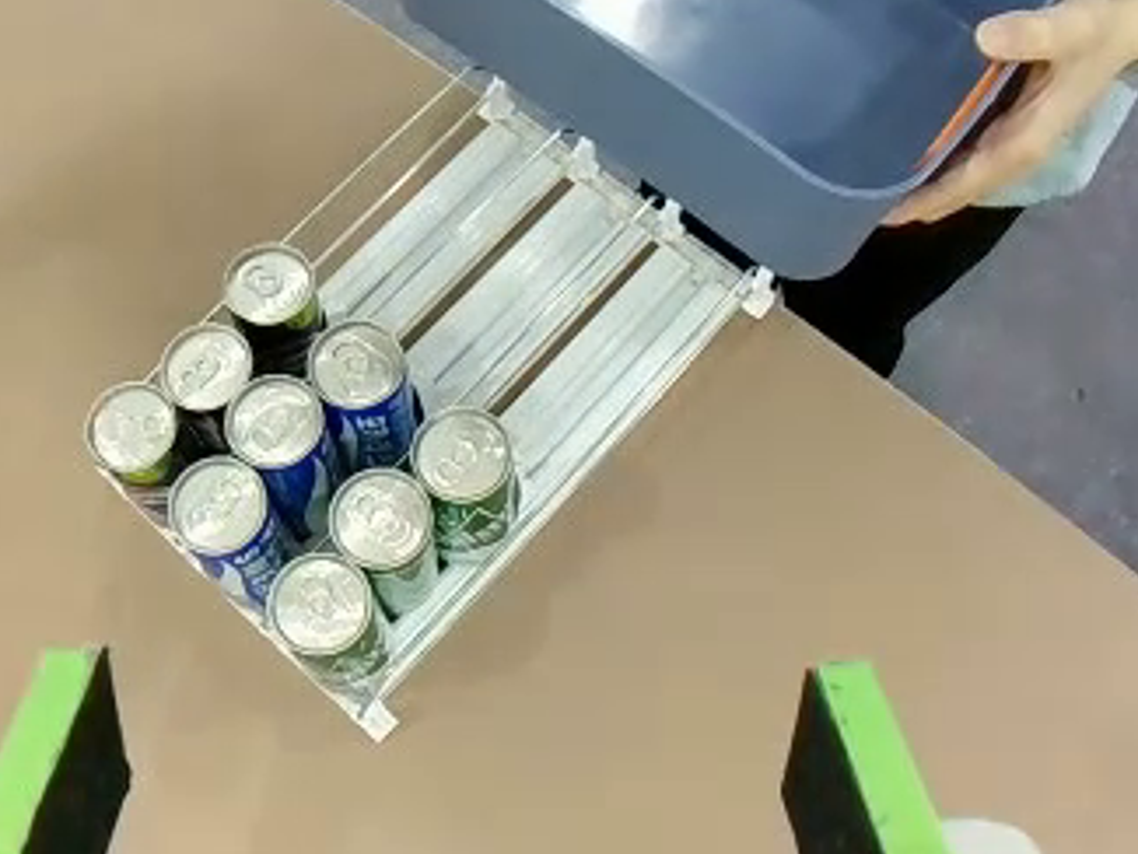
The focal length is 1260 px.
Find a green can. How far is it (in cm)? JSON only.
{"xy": [463, 460], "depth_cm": 63.2}
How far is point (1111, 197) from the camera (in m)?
1.851
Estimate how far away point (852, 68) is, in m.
0.604
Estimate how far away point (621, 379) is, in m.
0.790
